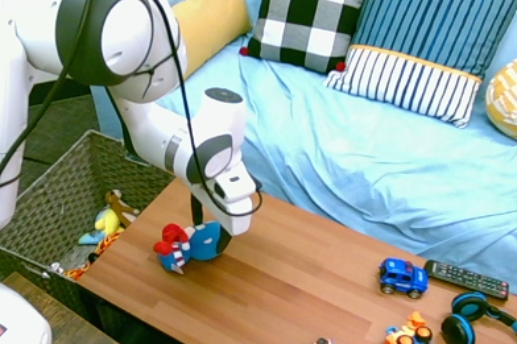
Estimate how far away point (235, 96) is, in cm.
88.2
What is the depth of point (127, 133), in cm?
87.0
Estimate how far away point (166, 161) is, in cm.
85.8
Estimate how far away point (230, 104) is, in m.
0.863
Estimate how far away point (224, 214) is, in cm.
99.6
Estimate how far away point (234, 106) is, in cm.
86.5
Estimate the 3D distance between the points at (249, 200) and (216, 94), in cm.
20.8
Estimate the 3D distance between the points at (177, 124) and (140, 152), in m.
0.080
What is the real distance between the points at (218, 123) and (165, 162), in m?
0.108
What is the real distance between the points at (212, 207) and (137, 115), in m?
0.275
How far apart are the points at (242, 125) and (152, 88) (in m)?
0.296
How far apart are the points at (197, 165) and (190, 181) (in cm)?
3.4
